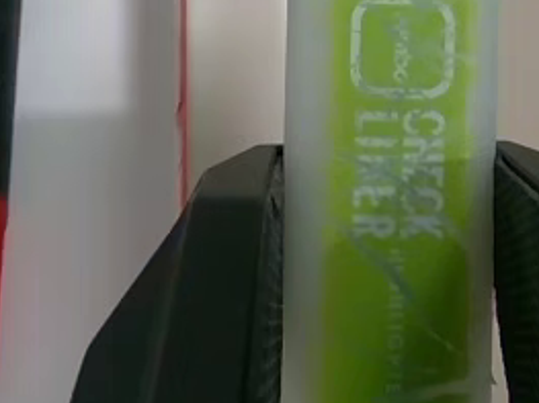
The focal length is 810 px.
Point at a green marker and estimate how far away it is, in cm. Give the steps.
Pixel: (390, 107)
Opposite edges: (288, 114), (494, 119)
Size in pixels = √((494 − 288)² + (119 − 114)²) = 206 px
Real size ≈ 2.3 cm
Depth = focal length × real size / size in pixels = 810 × 2.3 / 206 = 9.0 cm
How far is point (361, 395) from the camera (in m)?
0.09
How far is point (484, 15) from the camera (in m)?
0.09
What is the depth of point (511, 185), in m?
0.08
